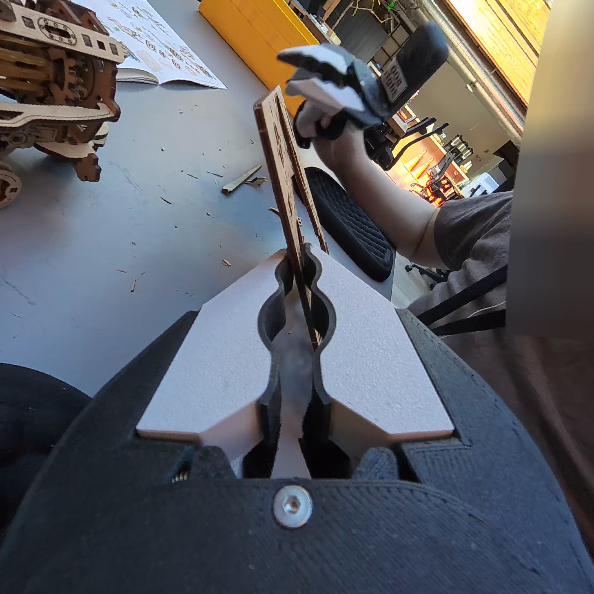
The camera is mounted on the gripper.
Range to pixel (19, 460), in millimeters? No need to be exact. 97 millimetres
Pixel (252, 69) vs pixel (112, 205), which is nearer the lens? Pixel (112, 205)
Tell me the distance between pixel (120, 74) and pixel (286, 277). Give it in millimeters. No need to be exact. 264 millimetres
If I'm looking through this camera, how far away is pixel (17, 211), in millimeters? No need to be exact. 153 millimetres
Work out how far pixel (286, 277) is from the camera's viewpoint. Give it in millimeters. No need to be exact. 120 millimetres
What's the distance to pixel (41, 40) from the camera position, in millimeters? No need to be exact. 112 millimetres
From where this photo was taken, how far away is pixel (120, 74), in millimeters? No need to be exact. 260 millimetres
